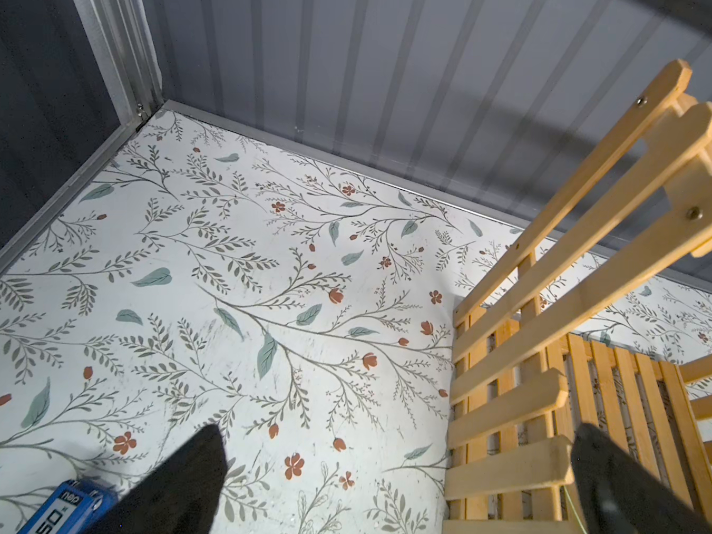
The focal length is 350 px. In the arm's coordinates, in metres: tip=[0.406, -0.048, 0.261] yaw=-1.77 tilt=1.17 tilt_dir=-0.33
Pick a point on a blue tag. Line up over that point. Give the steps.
Blue tag: pixel (55, 521)
Where the gripper would land: (308, 508)
Gap right in the image ≈ -0.153 m
Gap up in the image ≈ -0.009 m
Image right, in the arm's axes = (cos(yaw), sin(yaw)) = (cos(-1.77), sin(-1.77)) = (-0.198, -0.980)
Image up, in the arm's axes = (-sin(yaw), cos(yaw)) = (0.980, -0.198)
Move = gap right × image right + gap up × image up = -0.153 × (-0.198, -0.980) + (-0.009) × (0.980, -0.198) = (0.021, 0.152) m
Goal = tip + move = (0.406, -0.048) + (0.021, 0.152) = (0.427, 0.104) m
Distance to move = √(0.021² + 0.152²) = 0.153 m
Lined up to begin with (within 0.02 m)? 0.153 ≥ 0.02, so no
